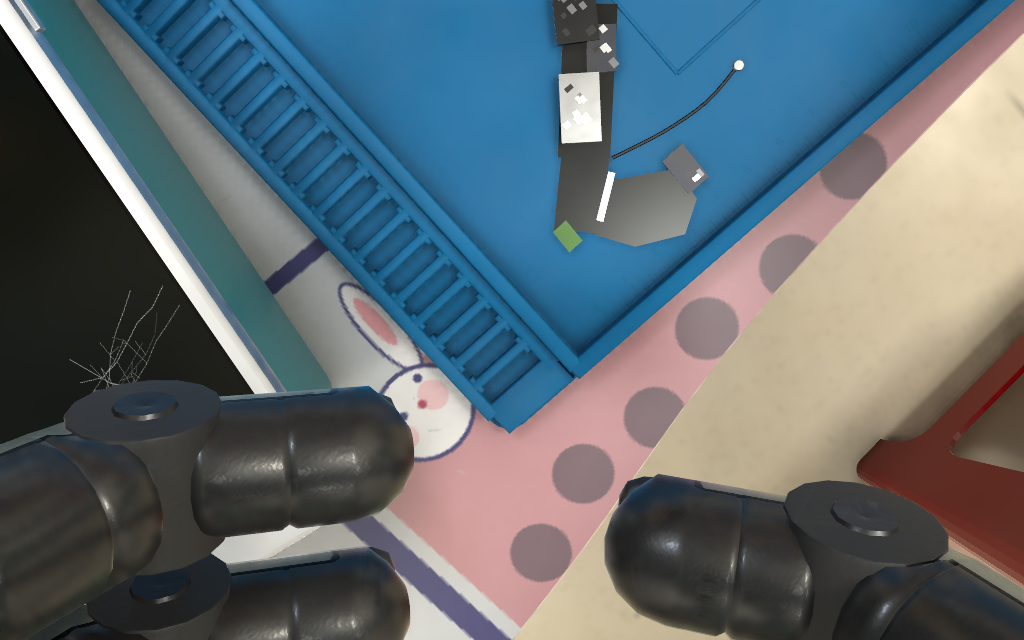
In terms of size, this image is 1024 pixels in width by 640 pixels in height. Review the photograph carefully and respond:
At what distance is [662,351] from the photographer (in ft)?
0.732

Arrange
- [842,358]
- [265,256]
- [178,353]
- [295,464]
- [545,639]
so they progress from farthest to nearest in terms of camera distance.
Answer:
[545,639]
[842,358]
[265,256]
[178,353]
[295,464]

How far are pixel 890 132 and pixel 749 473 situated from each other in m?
0.513

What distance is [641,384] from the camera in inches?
8.84

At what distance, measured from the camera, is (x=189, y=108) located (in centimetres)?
21.8

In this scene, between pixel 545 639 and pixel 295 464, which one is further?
pixel 545 639

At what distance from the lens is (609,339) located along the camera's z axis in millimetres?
215

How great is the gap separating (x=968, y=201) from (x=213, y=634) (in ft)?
2.224

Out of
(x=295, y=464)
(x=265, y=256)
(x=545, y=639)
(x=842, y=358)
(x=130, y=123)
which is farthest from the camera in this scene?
(x=545, y=639)

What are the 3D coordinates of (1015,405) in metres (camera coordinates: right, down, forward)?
(0.390, 0.066, 0.672)

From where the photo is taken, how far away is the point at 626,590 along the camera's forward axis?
105 millimetres

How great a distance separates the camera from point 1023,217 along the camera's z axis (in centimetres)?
65.0

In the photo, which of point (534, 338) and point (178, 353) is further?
point (534, 338)

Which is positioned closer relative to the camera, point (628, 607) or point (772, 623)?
point (772, 623)

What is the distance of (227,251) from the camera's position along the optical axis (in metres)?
0.211

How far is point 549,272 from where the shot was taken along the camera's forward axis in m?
0.218

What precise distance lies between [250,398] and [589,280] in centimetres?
12.9

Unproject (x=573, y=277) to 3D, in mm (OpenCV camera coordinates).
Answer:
(15, -11, 218)

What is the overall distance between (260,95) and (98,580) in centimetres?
15.2

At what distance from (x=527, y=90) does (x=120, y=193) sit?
96 millimetres

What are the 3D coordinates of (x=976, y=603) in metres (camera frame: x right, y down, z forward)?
(0.046, 0.028, 0.087)

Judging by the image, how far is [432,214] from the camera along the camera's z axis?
212 mm

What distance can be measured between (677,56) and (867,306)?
514 millimetres
